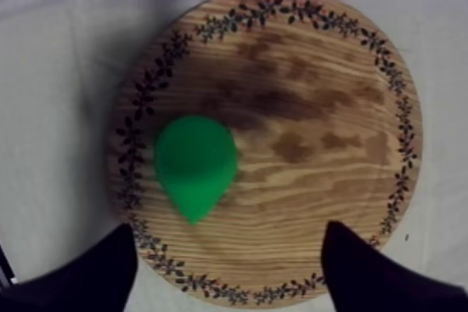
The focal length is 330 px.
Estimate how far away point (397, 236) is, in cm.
35.1
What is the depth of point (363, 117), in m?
0.296
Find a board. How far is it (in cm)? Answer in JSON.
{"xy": [312, 144], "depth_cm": 29.2}
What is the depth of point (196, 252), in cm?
28.7
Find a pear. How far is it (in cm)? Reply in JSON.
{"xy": [196, 166], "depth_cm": 22.0}
